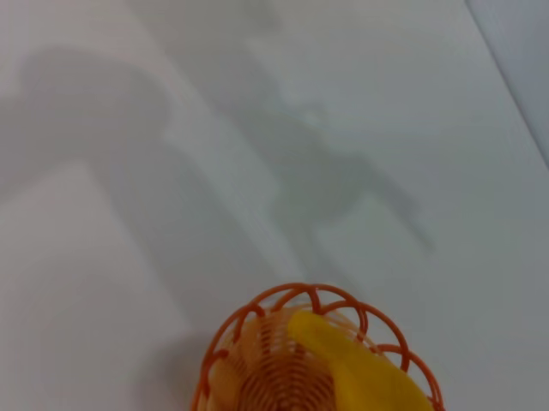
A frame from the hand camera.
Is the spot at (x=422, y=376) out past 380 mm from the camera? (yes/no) no
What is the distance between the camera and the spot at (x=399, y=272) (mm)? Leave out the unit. 333
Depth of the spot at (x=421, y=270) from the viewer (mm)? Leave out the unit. 341
